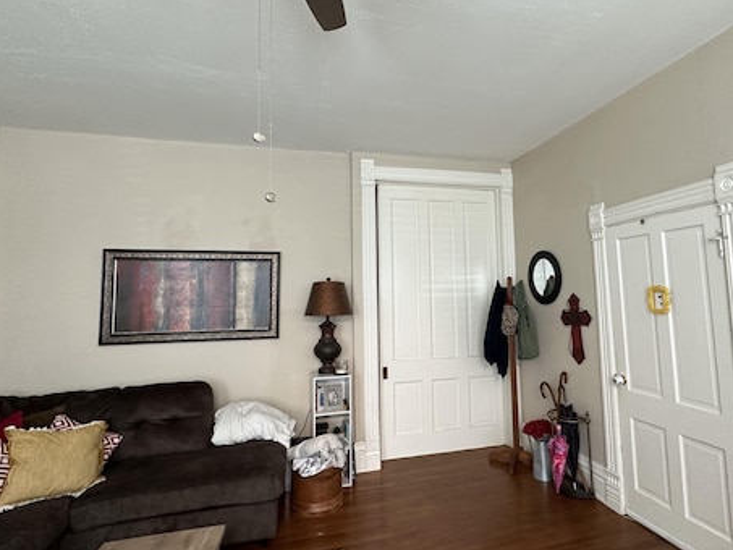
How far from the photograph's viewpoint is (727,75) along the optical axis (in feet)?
6.38

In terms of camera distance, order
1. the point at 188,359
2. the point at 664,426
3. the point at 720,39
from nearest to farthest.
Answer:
the point at 720,39 < the point at 664,426 < the point at 188,359

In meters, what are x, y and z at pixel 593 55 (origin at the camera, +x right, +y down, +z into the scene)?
(1.28, -1.23, 2.21)

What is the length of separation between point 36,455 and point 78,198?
6.27 ft

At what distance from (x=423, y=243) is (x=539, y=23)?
231 cm

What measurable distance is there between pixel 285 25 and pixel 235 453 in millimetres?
2604

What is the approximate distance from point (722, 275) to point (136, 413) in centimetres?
372

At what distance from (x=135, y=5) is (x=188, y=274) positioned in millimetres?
2070

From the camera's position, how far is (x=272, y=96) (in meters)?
2.84

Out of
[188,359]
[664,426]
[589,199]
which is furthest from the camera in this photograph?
[188,359]

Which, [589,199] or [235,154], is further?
[235,154]

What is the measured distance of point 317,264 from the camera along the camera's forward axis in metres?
3.86

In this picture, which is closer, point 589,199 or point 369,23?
point 369,23

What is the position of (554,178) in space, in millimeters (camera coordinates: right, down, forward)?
(1595, -817, 3399)

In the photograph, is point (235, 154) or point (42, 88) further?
point (235, 154)

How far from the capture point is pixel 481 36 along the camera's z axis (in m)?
2.08

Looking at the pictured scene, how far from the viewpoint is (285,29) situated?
6.97 ft

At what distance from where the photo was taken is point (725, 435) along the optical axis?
80.8 inches

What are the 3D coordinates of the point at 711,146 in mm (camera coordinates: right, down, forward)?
(1845, -688, 2057)

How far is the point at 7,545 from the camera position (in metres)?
2.08

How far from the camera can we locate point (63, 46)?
2339mm

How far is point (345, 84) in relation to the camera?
266 cm

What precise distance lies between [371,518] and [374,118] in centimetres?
281
